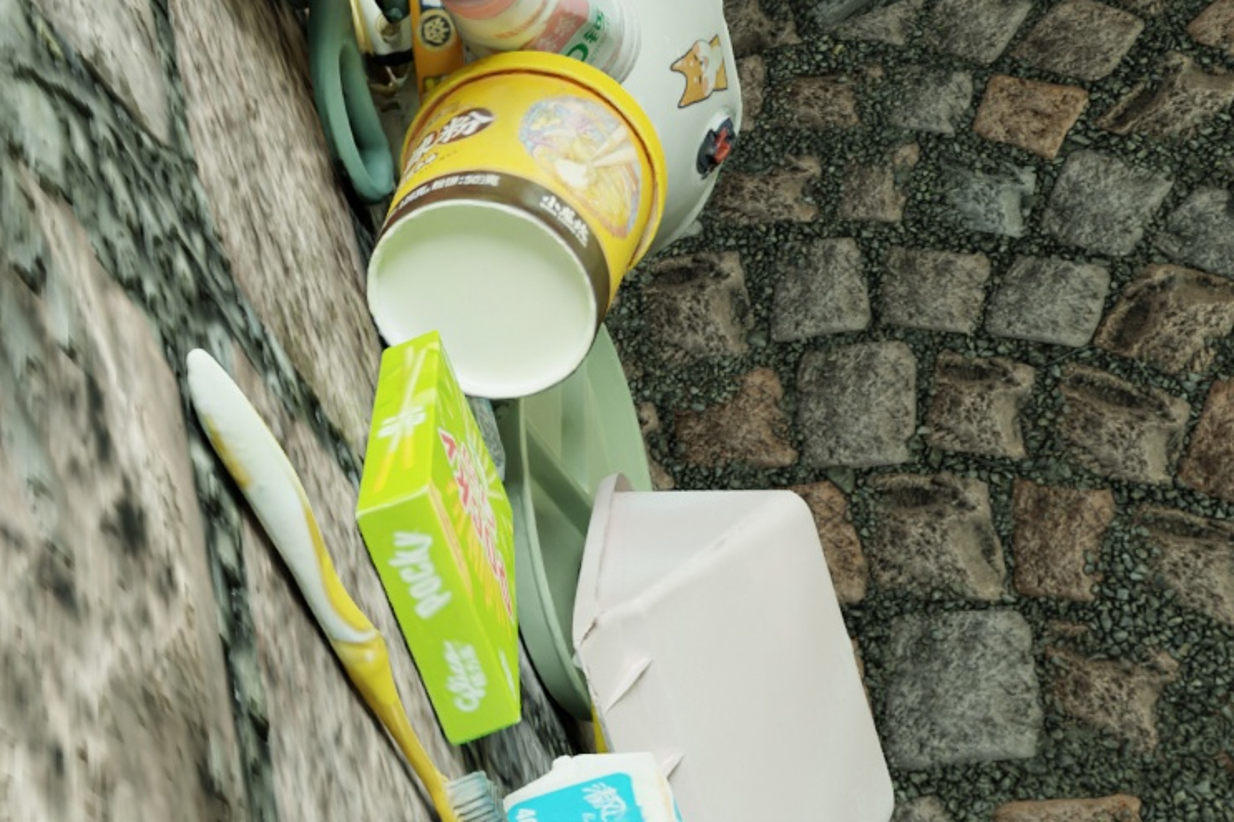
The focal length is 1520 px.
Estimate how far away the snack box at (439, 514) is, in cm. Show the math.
Edge pixels: (381, 367), (520, 718)
Actual span: about 13.2 cm
Apparent span = sqrt((520 - 381)^2 + (718 - 367)^2) = 378 px
Distance = focal length * actual span / apparent span = 1520 * 13.2 / 378 = 53.1 cm
